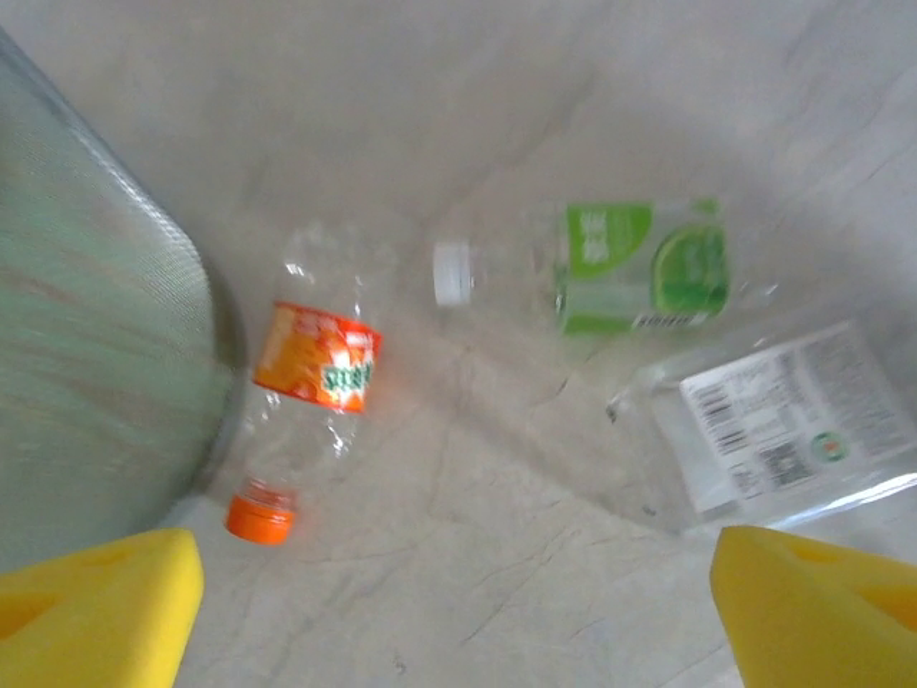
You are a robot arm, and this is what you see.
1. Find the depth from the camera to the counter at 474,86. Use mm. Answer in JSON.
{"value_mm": 357}
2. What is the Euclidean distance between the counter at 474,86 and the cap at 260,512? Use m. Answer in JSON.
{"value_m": 0.281}
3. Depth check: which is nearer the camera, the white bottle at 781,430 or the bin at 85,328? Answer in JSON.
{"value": "bin"}
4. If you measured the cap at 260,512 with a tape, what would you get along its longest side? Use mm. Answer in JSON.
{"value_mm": 29}
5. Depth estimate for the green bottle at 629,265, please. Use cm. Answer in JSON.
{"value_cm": 25.8}
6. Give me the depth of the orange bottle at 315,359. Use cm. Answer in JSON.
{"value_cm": 25.3}
